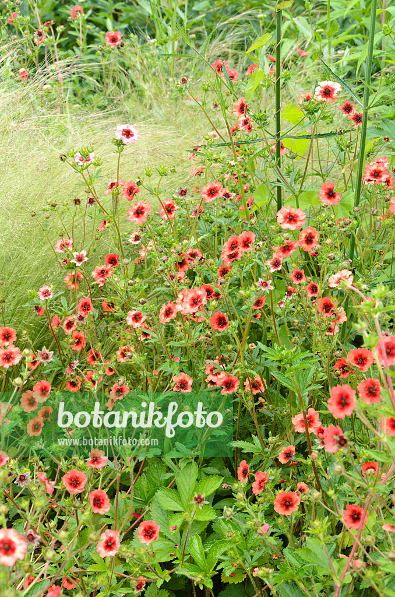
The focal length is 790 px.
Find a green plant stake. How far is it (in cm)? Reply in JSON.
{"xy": [277, 105], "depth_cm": 91.4}
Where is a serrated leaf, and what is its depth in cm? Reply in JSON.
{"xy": [187, 482], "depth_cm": 80.7}
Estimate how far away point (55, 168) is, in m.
1.211
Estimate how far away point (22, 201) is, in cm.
111.4
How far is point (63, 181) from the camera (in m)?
1.178
